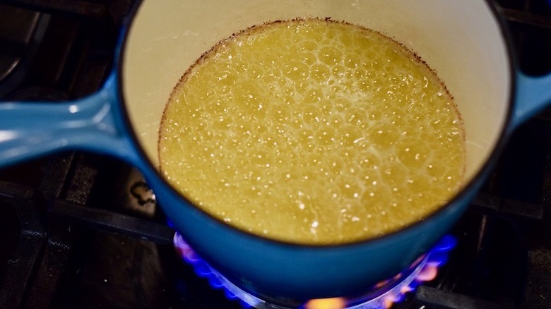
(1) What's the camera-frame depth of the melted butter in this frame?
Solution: 48.0 centimetres
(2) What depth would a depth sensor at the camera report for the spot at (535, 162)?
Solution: 51.6 centimetres
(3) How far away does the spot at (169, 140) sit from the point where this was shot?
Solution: 48.3 centimetres
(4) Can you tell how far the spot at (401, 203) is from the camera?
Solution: 45.3 centimetres
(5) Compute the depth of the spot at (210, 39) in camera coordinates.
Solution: 50.5 centimetres
